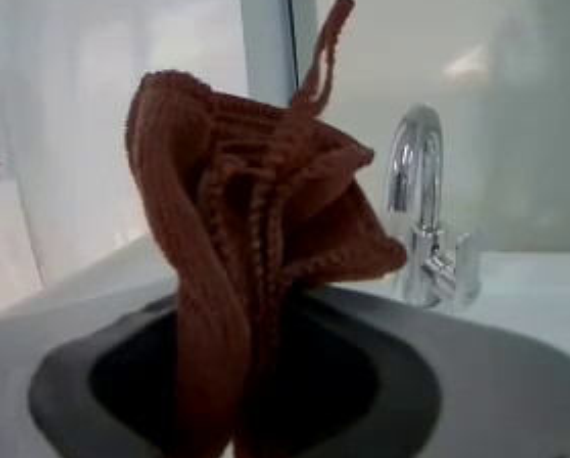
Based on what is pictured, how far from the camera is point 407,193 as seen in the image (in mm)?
246

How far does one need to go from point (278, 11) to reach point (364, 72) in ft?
0.680

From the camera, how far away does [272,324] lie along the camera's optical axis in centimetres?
9.6

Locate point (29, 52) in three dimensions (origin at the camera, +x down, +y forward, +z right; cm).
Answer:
(-49.4, 63.3, -78.8)

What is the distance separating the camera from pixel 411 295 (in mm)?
432

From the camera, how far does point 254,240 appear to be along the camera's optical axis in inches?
3.45

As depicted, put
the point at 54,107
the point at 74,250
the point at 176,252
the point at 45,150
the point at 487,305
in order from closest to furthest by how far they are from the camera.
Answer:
the point at 176,252, the point at 487,305, the point at 54,107, the point at 45,150, the point at 74,250

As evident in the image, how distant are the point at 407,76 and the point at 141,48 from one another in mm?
512

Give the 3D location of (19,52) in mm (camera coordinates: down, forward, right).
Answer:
(-520, 656, -870)

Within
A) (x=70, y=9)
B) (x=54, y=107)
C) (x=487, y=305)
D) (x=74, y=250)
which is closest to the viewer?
(x=487, y=305)

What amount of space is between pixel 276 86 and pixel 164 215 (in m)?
0.520

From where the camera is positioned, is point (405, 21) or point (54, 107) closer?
point (405, 21)

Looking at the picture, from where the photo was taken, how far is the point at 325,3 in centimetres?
47.5

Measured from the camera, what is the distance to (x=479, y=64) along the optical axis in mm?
438

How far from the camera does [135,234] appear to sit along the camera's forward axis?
2.281ft

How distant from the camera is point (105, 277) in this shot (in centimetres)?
48.1

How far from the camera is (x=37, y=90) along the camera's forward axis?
2.219ft

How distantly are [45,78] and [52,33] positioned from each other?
13.8 centimetres

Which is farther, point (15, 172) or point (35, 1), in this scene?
point (15, 172)

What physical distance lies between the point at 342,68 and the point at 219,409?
0.567 meters

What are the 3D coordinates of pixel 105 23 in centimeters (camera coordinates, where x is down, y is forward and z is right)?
(-42.9, 48.9, -39.1)

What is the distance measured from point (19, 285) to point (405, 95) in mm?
1339

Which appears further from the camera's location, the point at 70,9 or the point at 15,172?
the point at 15,172
